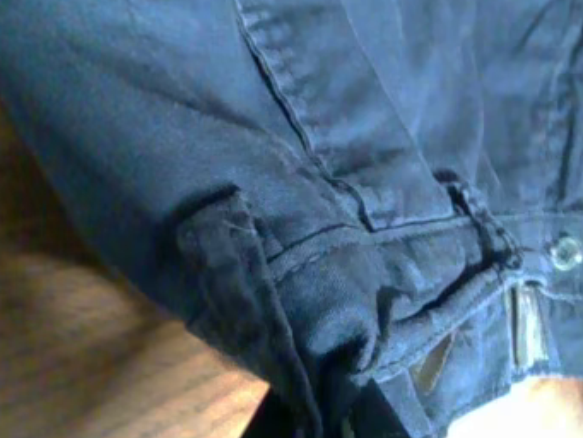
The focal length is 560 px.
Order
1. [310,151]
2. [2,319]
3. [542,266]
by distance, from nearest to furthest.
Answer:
[2,319] < [310,151] < [542,266]

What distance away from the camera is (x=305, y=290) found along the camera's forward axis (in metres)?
0.11

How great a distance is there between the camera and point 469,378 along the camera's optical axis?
17.7cm

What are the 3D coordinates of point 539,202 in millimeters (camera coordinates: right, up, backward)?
(105, 7, -229)

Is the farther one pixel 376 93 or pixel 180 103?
pixel 376 93

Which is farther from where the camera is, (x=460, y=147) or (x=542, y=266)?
(x=542, y=266)

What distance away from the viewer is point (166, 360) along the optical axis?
11.3 cm

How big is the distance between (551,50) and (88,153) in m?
0.22

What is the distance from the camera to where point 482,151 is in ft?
0.69

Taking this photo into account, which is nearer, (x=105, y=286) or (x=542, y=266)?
(x=105, y=286)

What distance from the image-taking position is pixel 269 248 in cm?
10.7

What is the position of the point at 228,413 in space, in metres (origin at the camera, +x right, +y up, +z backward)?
(-0.013, -0.042, -0.123)

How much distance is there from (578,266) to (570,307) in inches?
0.74

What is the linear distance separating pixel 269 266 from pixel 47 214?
0.04m

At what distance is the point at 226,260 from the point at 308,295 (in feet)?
0.06

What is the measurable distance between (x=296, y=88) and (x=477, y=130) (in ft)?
0.32

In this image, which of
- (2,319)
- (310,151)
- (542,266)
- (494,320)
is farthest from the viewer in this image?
(542,266)

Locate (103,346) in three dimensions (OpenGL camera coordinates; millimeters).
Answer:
(-34, -23, -104)

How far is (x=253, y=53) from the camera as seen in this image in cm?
13.3

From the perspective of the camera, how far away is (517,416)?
22.9cm

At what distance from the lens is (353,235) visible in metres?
0.12

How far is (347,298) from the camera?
0.11 meters

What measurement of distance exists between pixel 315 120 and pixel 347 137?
1.1 cm
